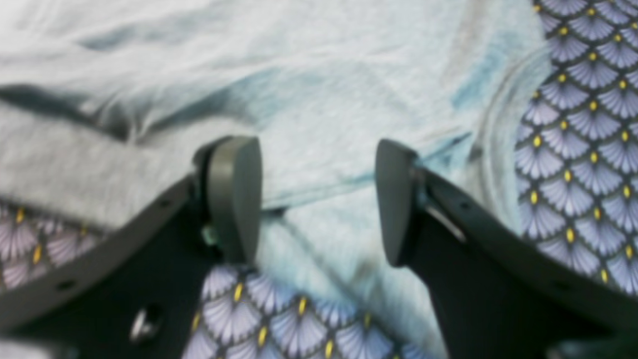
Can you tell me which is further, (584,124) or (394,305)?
(584,124)

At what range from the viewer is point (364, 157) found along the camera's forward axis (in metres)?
0.195

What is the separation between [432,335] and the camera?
16.9 centimetres

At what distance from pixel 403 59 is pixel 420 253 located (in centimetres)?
17.4

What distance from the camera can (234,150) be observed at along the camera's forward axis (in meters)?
0.086

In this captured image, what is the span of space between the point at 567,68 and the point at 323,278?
0.237 m

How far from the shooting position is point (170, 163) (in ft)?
0.611

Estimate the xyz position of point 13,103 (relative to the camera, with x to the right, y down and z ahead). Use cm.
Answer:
(-19.0, -4.7, 18.6)

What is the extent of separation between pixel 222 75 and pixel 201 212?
0.485ft

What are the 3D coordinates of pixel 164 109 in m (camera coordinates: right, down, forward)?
(-0.099, -0.045, 0.194)

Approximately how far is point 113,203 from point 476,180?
226mm

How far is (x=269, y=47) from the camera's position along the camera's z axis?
214mm

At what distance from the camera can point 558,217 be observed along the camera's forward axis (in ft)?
0.642

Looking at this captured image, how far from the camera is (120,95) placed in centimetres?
19.4

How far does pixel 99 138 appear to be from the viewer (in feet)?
0.610

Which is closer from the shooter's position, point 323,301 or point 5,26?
point 323,301

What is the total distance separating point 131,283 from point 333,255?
0.127m

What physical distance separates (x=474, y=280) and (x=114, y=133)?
0.681ft

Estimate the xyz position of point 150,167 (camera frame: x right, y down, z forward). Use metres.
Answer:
(-0.103, -0.007, 0.184)

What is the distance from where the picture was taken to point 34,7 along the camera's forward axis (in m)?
0.218
